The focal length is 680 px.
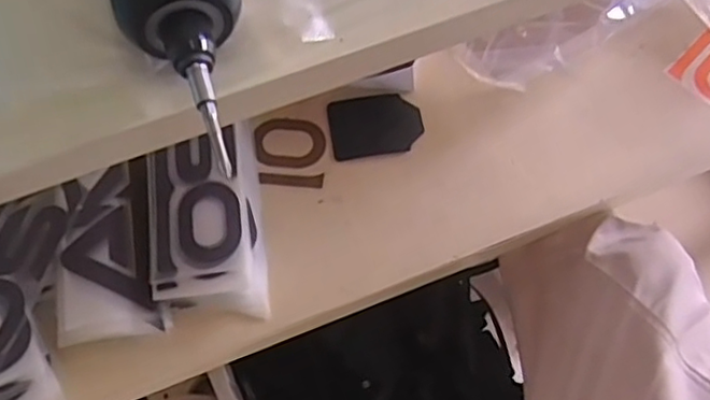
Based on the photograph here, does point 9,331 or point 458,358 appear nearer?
point 9,331

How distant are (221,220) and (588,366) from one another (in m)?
0.304

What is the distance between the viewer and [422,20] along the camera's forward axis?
0.222m

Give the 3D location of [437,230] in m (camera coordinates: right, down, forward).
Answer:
(0.070, 0.026, 0.578)

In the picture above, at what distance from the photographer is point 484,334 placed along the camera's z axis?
77.5 centimetres

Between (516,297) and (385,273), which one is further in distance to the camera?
(516,297)

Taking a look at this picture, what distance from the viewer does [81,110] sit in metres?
0.209

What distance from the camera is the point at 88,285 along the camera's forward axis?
539 mm

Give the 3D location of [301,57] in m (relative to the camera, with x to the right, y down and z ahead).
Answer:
(-0.017, -0.046, 0.216)

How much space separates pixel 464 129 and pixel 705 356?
0.268 meters

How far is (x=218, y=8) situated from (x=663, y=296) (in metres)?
0.428

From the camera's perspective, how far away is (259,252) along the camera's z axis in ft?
1.832

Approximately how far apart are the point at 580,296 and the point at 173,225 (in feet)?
1.101

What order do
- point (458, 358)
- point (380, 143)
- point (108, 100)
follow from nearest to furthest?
point (108, 100) < point (380, 143) < point (458, 358)

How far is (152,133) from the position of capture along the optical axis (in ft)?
0.686

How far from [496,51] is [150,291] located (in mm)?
356

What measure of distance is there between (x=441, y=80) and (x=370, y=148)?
96 mm

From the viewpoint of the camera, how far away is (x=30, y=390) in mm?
511

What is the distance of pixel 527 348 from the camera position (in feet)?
1.909

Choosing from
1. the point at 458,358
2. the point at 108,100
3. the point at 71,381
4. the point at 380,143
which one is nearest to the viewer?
the point at 108,100

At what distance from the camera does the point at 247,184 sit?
1.889 feet

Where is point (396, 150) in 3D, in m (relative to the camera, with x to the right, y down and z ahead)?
(0.037, -0.045, 0.609)

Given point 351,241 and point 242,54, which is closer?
point 242,54
